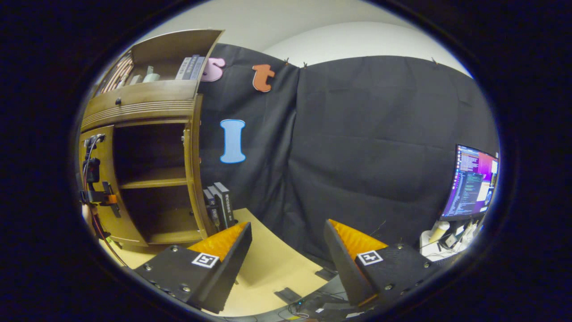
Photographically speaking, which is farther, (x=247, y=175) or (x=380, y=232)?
(x=247, y=175)

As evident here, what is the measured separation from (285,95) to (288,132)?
321mm

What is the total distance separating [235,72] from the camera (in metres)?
0.71

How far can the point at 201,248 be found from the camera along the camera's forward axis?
8.1cm

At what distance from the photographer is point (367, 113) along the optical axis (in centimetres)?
60.5

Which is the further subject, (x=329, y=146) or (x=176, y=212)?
(x=329, y=146)

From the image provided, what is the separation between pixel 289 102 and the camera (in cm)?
95.0

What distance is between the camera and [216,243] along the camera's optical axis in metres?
0.09

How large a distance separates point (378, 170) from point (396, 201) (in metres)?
0.19

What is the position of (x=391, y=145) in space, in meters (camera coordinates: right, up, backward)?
(0.475, 0.098, -0.518)

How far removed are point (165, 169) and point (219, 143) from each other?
349mm

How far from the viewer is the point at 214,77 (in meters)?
0.64

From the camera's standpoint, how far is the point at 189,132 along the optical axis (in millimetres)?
311

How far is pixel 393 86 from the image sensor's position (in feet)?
1.55

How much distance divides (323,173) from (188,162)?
0.67m

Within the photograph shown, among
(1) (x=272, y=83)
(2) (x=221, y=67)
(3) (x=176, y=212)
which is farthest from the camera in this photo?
(1) (x=272, y=83)

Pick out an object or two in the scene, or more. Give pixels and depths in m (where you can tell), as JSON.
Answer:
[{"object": "lit monitor", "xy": [473, 183]}, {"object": "cabinet", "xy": [143, 107]}, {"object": "light table", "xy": [268, 268], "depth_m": 0.371}]

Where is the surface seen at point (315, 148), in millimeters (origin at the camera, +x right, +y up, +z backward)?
(172, 105, -834)
